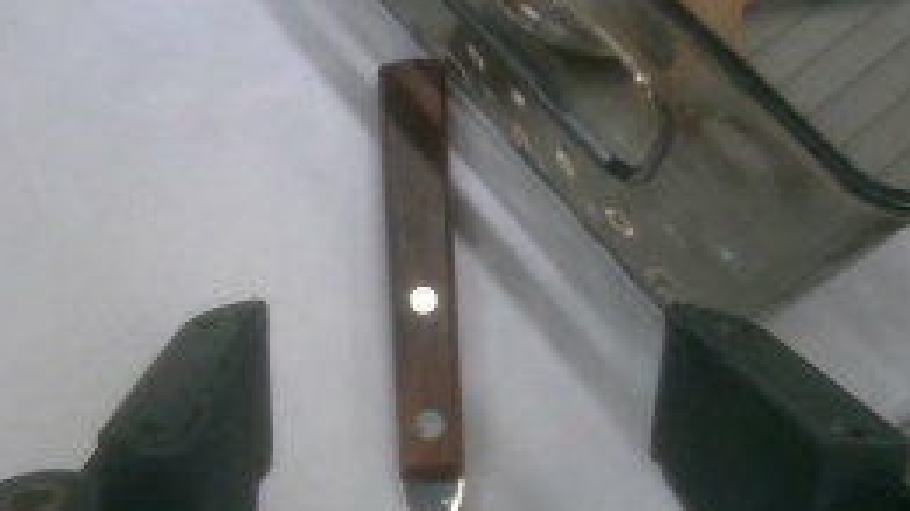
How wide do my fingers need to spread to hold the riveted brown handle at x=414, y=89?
Somewhere near 1.4 centimetres.
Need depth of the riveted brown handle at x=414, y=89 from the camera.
The riveted brown handle at x=414, y=89 sits about 18.1 centimetres away.
